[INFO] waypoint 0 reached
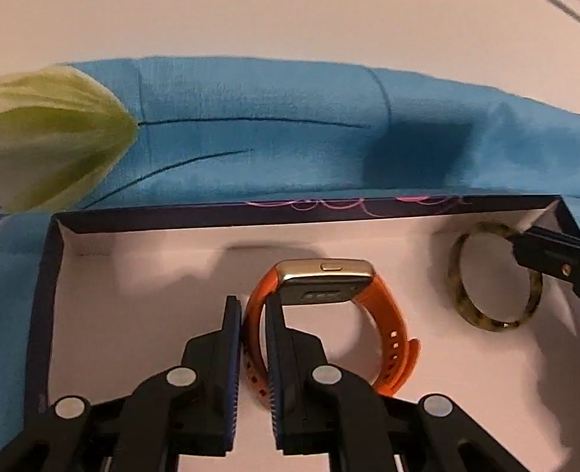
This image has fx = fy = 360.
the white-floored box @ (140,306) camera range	14 centimeters
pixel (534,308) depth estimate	17 centimeters
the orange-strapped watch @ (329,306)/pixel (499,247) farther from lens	pixel (499,247)
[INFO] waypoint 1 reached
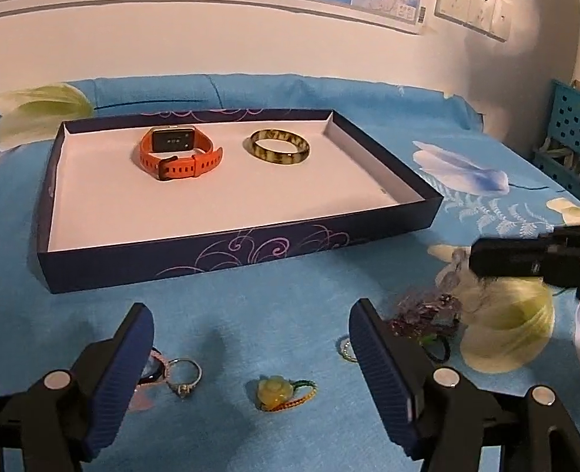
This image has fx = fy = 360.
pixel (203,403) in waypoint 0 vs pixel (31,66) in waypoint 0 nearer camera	pixel (203,403) in waypoint 0
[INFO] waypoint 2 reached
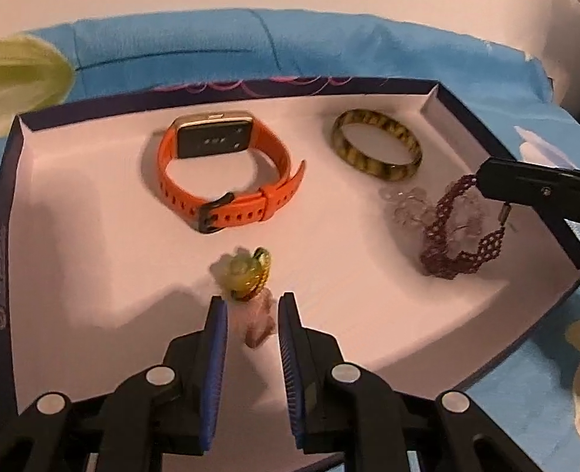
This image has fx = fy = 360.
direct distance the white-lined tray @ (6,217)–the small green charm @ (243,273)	11 centimeters
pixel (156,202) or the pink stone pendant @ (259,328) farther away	pixel (156,202)
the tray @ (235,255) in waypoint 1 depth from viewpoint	22 centimeters
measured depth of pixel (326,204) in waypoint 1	30 centimeters
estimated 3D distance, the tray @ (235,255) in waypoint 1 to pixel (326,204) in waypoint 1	11 centimeters
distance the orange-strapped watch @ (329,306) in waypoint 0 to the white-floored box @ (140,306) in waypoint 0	8 centimeters
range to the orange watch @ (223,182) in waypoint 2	18 centimeters
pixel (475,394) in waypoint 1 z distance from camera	7 centimeters
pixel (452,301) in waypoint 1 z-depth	23 centimeters
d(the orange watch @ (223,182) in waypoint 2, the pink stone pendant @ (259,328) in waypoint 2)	8 centimeters
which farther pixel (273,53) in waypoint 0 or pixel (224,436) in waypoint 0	pixel (273,53) in waypoint 0
